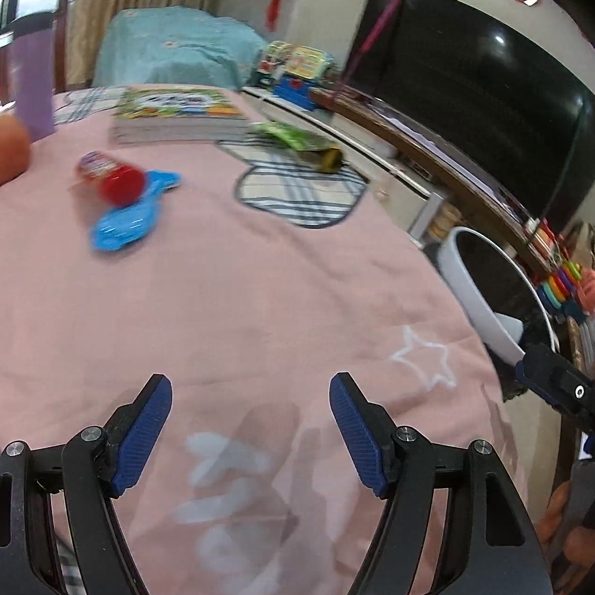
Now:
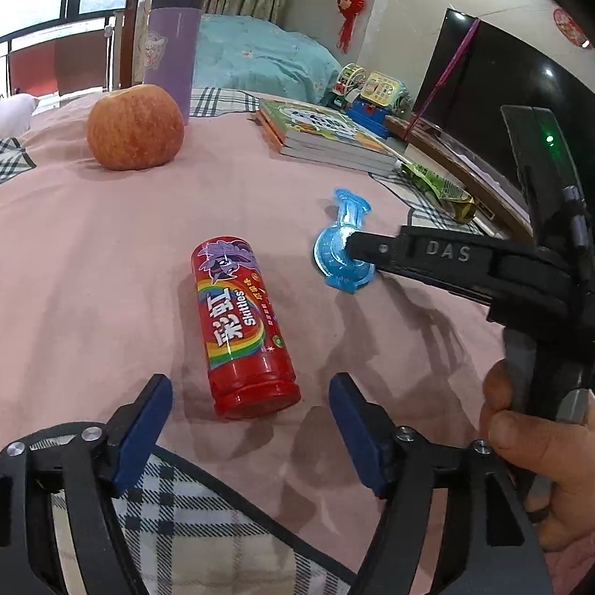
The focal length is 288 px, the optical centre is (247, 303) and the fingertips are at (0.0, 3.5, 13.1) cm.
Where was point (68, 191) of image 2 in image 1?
out of view
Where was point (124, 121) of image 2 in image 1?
out of view
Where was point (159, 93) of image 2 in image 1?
[4, 121]
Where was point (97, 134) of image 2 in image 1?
out of view
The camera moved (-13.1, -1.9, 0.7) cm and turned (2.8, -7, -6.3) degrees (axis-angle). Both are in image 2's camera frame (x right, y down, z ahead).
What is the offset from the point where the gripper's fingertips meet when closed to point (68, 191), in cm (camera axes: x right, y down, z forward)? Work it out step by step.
In image 1: out of view, so can't triangulate
Estimated depth ≈ 18.9 cm
Right of the camera ≈ -14.7 cm
Down from the camera ≈ -9.2 cm
From the fingertips = (right, down, depth) − fingertips = (-14.7, -9.2, 18.9) − (0.0, 3.5, 13.1) = (-14.7, -12.7, 5.8) cm
Would closing now pinch that exact spot? no
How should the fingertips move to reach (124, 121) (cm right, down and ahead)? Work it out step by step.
In image 1: out of view, so can't triangulate
Estimated depth ≈ 18.7 cm
Right of the camera ≈ -10.2 cm
Down from the camera ≈ -15.1 cm
From the fingertips = (right, down, depth) − fingertips = (-10.2, -15.1, 18.7) − (0.0, 3.5, 13.1) = (-10.2, -18.6, 5.6) cm
Would closing now pinch that exact spot? no
